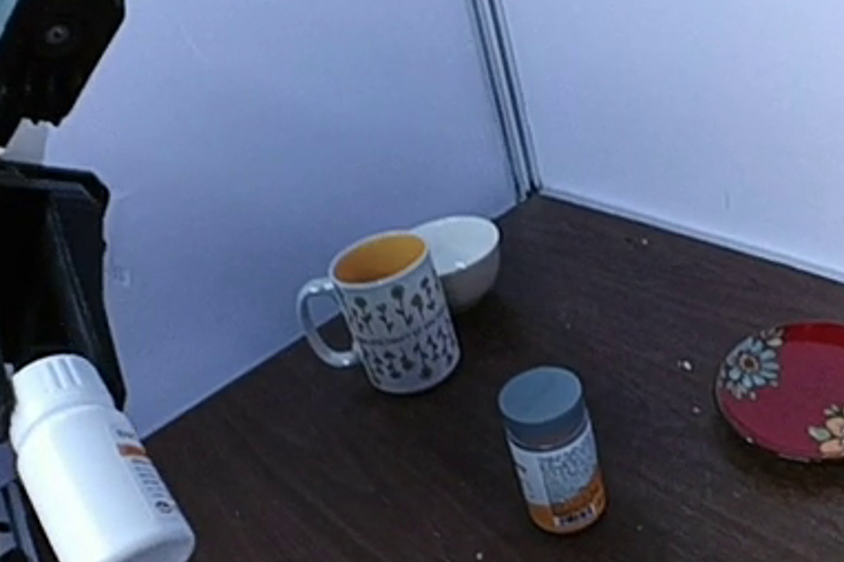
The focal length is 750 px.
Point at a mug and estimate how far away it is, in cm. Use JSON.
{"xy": [387, 315], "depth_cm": 60.3}
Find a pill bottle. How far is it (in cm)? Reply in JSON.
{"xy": [540, 403], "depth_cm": 44.4}
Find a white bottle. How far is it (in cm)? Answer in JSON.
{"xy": [113, 521], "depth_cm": 14.2}
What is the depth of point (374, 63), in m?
0.81
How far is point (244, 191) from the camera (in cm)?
74.7
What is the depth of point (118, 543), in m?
0.14
